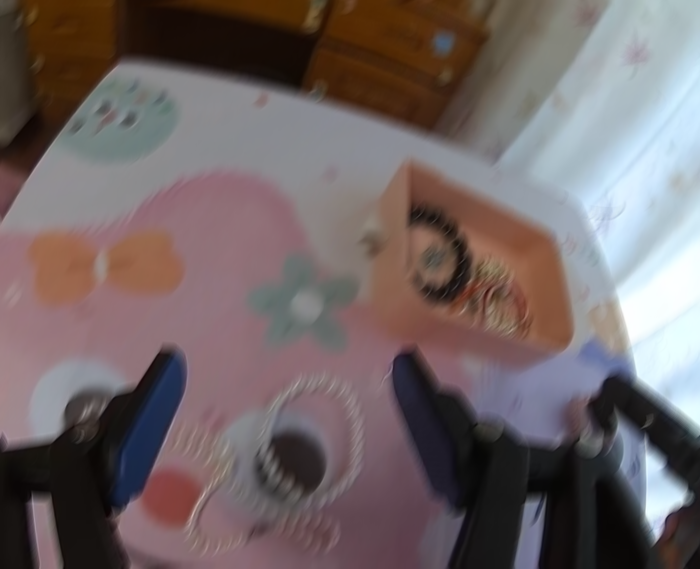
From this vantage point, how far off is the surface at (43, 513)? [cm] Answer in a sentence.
The z-distance from the camera to the surface at (43, 513) is 12.2 centimetres.
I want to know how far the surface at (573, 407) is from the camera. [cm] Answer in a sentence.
The distance from the camera to the surface at (573, 407) is 29.3 centimetres.
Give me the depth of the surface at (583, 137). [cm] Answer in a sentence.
The image puts the surface at (583, 137) at a depth of 47.9 centimetres.
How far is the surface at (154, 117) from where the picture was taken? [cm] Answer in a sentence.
Seen from the camera, the surface at (154, 117) lies at a depth of 27.8 centimetres.
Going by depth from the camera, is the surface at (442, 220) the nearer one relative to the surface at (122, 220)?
no
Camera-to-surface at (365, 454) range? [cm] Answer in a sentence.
From the lens, the surface at (365, 454) is about 21.7 centimetres away.
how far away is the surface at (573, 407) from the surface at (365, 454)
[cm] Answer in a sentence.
The surface at (365, 454) and the surface at (573, 407) sit about 21.7 centimetres from each other.
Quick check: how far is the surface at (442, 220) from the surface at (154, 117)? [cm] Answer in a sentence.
A straight line from the surface at (442, 220) to the surface at (154, 117) would be 27.8 centimetres long.
